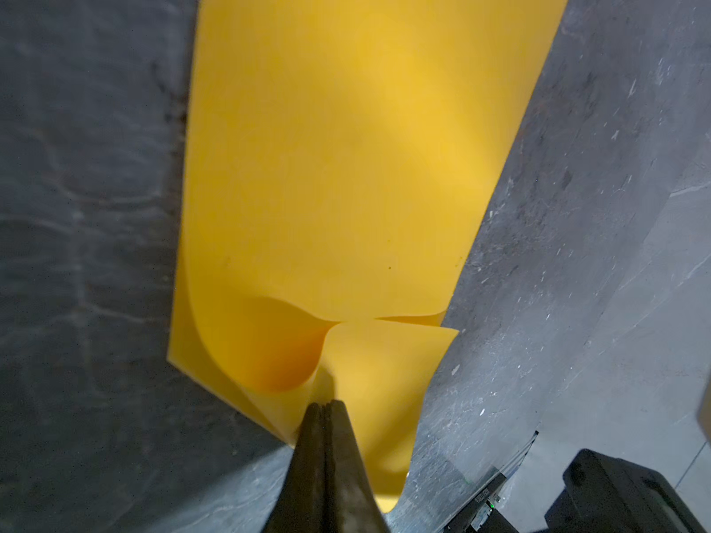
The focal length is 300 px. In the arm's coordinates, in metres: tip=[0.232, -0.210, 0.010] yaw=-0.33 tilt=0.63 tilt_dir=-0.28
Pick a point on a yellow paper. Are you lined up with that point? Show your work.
Yellow paper: pixel (357, 104)
Where the gripper would land, going straight down: (315, 415)
Error right in the image: about 0.008 m
Error up in the image: about 0.085 m
Image right, in the arm's axes = (cos(yaw), sin(yaw)) = (cos(-0.33), sin(-0.33)) = (0.946, -0.324)
Image up, in the arm's axes = (-sin(yaw), cos(yaw)) = (0.324, 0.946)
Move = error right * image right + error up * image up = 0.008 * (0.946, -0.324) + 0.085 * (0.324, 0.946) = (0.035, 0.078) m
Goal = tip + move = (0.232, -0.210) + (0.035, 0.078) = (0.267, -0.132) m
Distance to move = sqrt(0.035^2 + 0.078^2) = 0.085 m
Lined up (within 0.02 m)? 0.085 >= 0.02, so no
